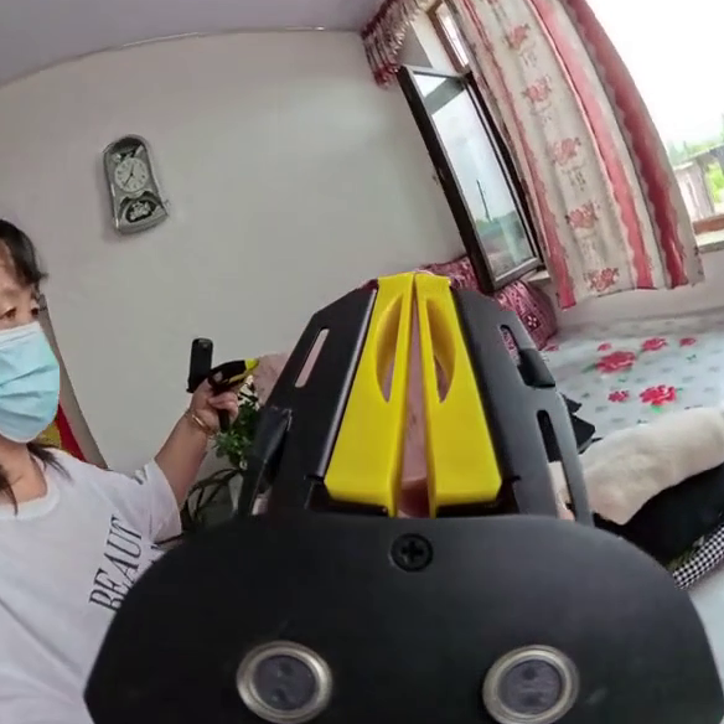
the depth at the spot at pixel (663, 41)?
29.8 inches

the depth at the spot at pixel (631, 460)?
19.6 inches

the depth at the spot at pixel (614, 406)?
43.4 inches

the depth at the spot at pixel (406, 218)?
83.4 inches

